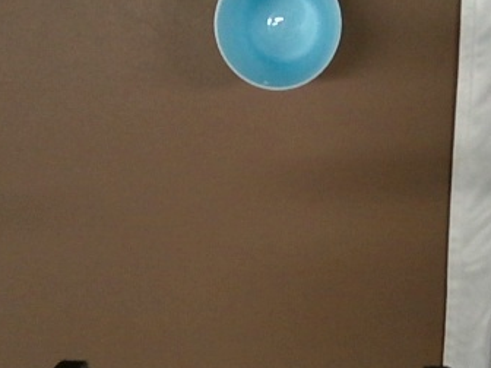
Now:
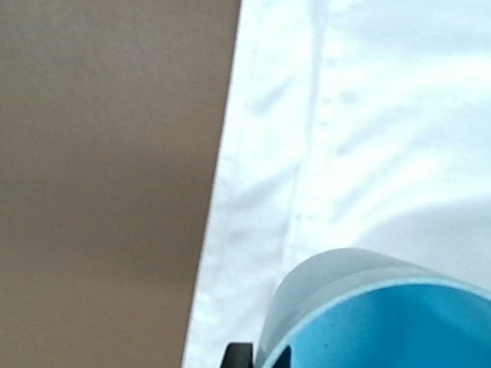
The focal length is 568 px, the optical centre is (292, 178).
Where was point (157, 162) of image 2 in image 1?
[415, 23]
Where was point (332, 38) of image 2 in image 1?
out of view
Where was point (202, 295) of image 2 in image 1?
[462, 116]
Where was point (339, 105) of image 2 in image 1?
out of view
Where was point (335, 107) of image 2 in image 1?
out of view
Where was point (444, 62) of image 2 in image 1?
out of view
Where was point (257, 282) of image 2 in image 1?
out of view
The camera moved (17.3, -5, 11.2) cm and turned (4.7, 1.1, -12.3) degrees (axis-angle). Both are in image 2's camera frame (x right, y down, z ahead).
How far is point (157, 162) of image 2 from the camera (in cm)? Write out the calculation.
Match in image 1: (415, 23)
Lens distortion: small
With the camera's turn undone = (415, 23) rotated by (-4.7, -1.1, 12.3) degrees = (426, 100)
Parallax in x = 426 - 157 = 269 px
Pixels from centre = 426 - 292 = 134 px
Depth = (focal length * move right - pixels from centre * move ahead) / parallax = (568 * 17.3 - 134 * 11.2) / 269 = (9826.4 - 1500.8) / 269 = 8325.6 / 269 = 31.0 cm
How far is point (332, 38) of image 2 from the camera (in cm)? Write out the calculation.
Match in image 1: out of view, so can't triangulate
Depth ≈ 28.5 cm
